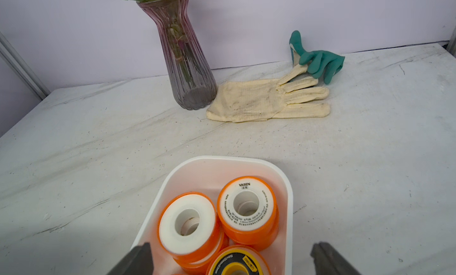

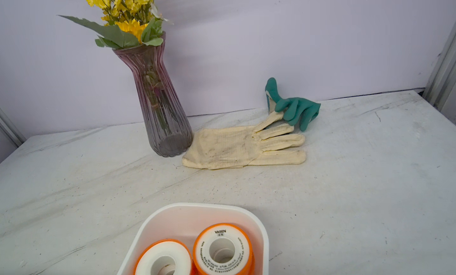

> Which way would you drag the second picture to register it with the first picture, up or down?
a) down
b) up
b
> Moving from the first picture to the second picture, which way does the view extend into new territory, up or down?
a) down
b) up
b
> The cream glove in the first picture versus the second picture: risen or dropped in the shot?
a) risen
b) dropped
a
